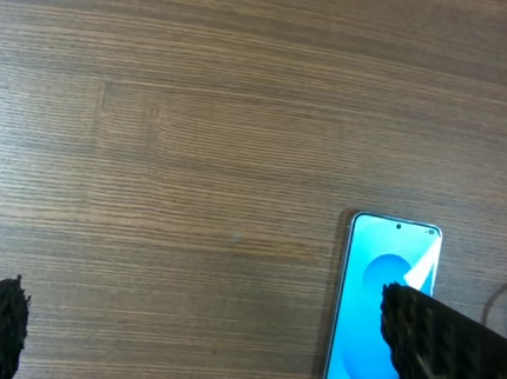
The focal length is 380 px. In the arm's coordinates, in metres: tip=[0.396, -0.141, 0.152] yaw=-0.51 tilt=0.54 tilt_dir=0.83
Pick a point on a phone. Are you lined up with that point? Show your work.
Phone: pixel (393, 250)
Spot straight below the gripper: (176, 234)
Gap right in the image: about 0.156 m
Gap up in the image: about -0.012 m
Image right, in the arm's axes = (cos(yaw), sin(yaw)) = (cos(-0.51), sin(-0.51)) = (0.873, -0.488)
Image up, in the arm's axes = (-sin(yaw), cos(yaw)) = (0.488, 0.873)
Move = gap right * image right + gap up * image up = 0.156 * (0.873, -0.488) + (-0.012) * (0.488, 0.873) = (0.130, -0.087) m
New position = tip + move = (0.396, -0.141) + (0.130, -0.087) = (0.526, -0.228) m
Length of the move = sqrt(0.130^2 + (-0.087)^2) = 0.156 m
Lined up (within 0.02 m)? 0.156 >= 0.02, so no
